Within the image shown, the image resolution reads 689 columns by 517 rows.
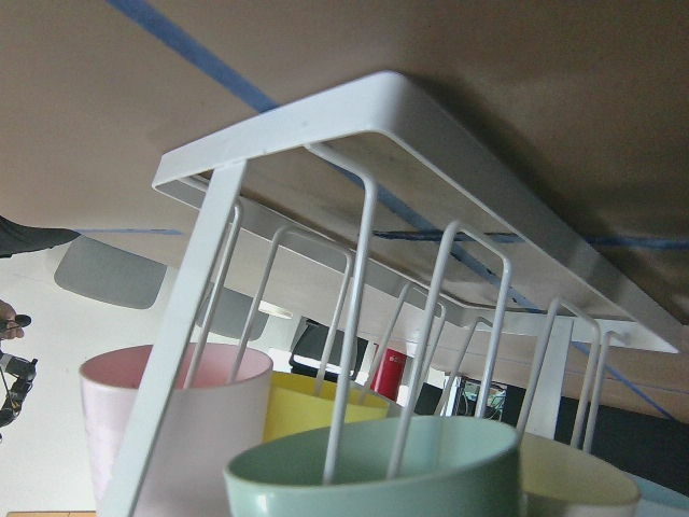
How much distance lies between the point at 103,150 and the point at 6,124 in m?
0.044

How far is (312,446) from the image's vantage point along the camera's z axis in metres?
0.166

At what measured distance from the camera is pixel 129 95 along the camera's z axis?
0.523ft

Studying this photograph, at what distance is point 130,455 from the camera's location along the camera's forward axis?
0.135 m

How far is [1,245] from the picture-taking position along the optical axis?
1.204m

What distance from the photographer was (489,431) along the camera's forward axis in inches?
5.84

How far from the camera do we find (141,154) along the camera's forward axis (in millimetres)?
212

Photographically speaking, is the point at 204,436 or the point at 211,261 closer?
the point at 211,261

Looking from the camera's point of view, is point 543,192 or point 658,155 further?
point 543,192

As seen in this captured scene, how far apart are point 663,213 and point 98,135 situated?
0.203m

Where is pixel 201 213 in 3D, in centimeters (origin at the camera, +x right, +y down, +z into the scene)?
(-4.5, -1.5, 15.8)

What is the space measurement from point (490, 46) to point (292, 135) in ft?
0.178

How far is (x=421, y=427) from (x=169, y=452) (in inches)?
3.47

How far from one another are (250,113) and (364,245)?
0.053 meters

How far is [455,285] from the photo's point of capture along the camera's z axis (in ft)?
0.970

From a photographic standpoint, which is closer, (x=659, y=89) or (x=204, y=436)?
(x=659, y=89)

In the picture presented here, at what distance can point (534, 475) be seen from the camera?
0.198m

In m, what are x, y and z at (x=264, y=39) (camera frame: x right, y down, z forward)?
(-0.018, -0.050, 0.113)

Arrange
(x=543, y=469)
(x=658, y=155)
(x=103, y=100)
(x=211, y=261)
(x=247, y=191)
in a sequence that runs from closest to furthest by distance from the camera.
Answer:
(x=658, y=155) < (x=211, y=261) < (x=103, y=100) < (x=543, y=469) < (x=247, y=191)

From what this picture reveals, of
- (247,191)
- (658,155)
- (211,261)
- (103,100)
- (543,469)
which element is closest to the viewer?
(658,155)

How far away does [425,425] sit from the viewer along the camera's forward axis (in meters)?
0.170

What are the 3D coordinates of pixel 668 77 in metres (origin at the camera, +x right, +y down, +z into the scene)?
(0.059, -0.034, 0.091)

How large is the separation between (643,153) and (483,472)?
0.081m
